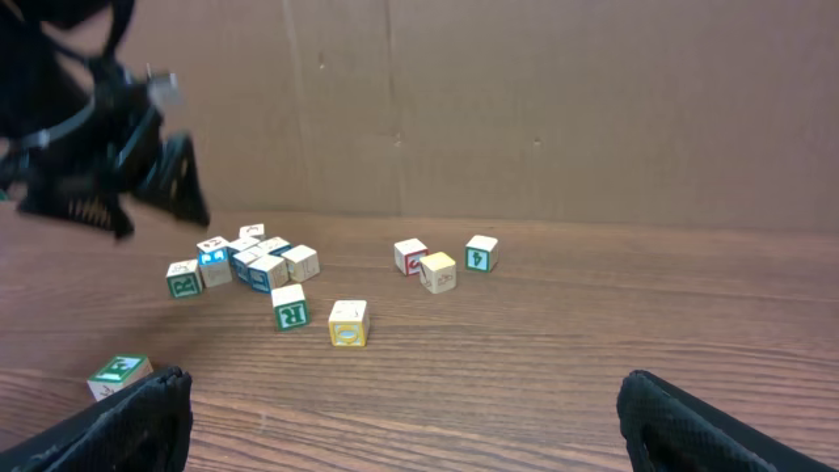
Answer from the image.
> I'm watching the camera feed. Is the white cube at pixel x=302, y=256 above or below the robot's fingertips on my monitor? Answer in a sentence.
The white cube at pixel x=302, y=256 appears above the robot's fingertips in the image.
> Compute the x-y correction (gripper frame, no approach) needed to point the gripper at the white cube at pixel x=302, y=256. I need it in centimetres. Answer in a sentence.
It's 13.2 cm left and 15.3 cm down.
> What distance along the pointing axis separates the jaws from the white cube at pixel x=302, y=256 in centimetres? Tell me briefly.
35.8 cm from the fingertips.
